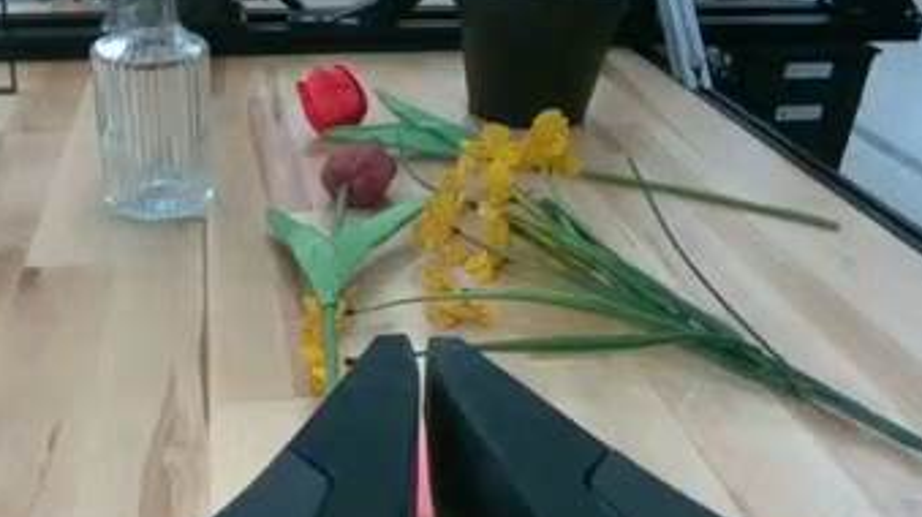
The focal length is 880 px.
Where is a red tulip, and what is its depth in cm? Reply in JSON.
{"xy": [363, 167], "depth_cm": 53.3}
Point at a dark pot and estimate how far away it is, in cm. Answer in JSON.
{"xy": [537, 31], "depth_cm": 61.3}
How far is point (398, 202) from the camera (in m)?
0.541
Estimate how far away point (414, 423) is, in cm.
8.2
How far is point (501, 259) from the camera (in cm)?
48.1
